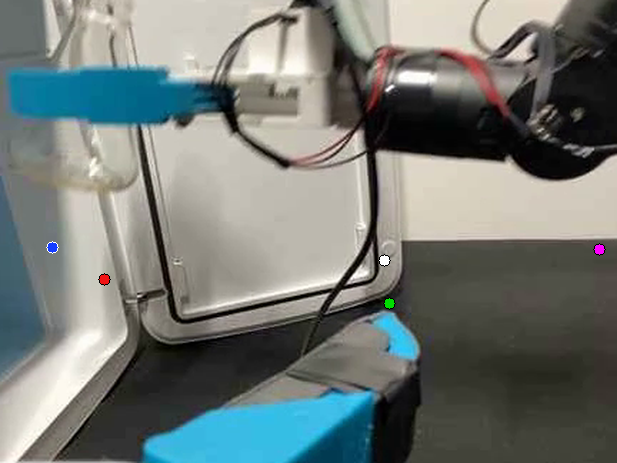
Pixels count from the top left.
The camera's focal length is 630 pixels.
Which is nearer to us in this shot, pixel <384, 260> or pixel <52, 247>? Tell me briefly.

Out of pixel <384, 260> and pixel <52, 247>, closest to the camera is pixel <52, 247>.

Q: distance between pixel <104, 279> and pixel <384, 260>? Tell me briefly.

In the real scene, pixel <104, 279> and pixel <384, 260> are separated by 10.5 inches, point to point.

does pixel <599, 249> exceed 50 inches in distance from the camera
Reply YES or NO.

NO

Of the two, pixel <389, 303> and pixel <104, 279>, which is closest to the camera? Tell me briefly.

For pixel <389, 303> versus pixel <104, 279>, closer to the camera is pixel <104, 279>.

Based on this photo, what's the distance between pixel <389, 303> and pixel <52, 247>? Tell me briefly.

A string stretched from pixel <389, 303> to pixel <52, 247> would measure 12.4 inches.

